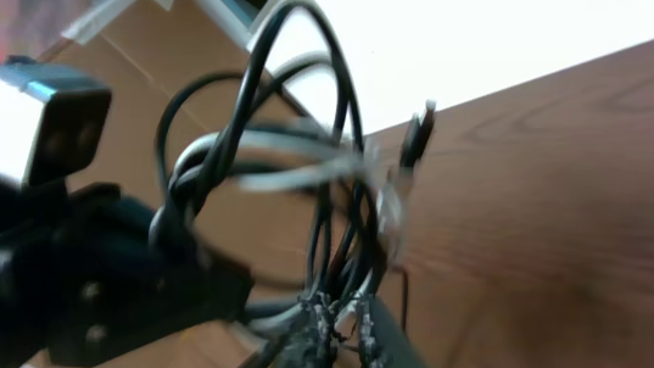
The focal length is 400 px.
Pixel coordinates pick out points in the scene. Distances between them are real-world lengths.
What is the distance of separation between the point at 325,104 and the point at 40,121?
0.878 metres

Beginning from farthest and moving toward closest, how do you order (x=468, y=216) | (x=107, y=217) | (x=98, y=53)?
(x=98, y=53), (x=468, y=216), (x=107, y=217)

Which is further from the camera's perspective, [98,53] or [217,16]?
[217,16]

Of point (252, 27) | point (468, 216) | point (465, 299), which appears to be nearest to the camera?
point (465, 299)

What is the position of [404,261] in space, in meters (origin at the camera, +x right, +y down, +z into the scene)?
(0.099, 0.098, 0.500)

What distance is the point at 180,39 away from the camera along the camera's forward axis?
943 mm

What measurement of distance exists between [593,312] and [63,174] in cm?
34.6

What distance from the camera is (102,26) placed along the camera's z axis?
86.9 cm

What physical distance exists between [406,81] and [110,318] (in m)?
0.690

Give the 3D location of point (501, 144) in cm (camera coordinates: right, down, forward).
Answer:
(23.4, -5.3, 52.8)

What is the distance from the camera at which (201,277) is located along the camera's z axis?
0.171 metres

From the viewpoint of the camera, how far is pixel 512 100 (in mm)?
591

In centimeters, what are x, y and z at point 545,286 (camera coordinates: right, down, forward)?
(18.4, 8.7, 32.9)

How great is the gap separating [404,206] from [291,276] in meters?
0.250

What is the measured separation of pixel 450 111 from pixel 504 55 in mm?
154

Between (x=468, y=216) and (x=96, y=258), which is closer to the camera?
(x=96, y=258)

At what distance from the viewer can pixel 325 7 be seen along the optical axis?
749 mm

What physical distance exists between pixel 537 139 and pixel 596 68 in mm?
124

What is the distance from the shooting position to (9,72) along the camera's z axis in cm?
14.2

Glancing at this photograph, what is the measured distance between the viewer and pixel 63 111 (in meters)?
0.154

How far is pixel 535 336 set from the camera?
0.304m

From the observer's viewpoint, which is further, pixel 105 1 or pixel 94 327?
pixel 105 1

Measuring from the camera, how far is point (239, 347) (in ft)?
2.175
